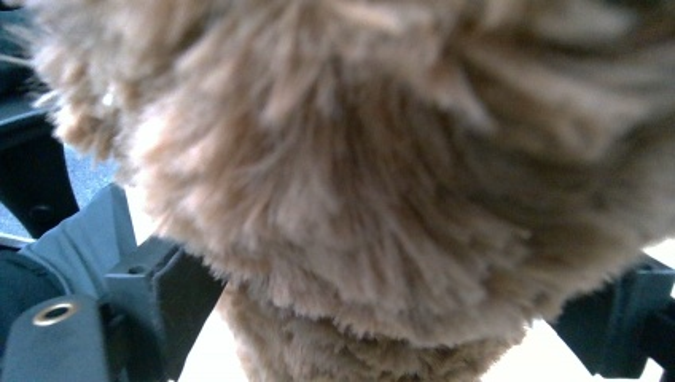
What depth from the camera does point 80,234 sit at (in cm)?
28.7

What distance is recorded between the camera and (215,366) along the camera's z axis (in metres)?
0.198

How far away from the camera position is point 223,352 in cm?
20.2

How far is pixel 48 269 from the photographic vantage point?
0.263m
